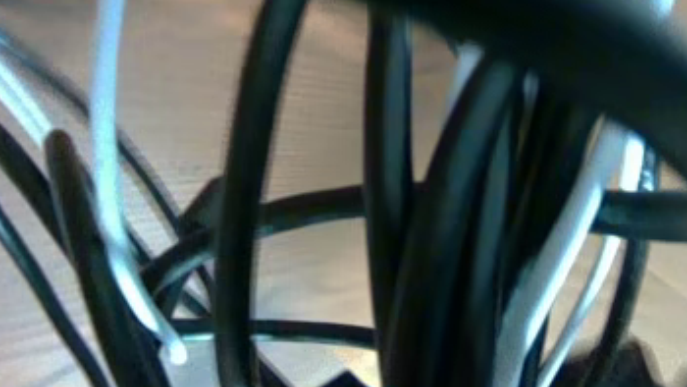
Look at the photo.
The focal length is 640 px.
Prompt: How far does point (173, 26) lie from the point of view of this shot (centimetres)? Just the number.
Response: 22.6

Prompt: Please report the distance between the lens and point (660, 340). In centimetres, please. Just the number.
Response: 80.0

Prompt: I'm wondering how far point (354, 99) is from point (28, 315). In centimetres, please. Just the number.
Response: 18.6

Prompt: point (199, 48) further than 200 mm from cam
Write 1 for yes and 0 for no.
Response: 1

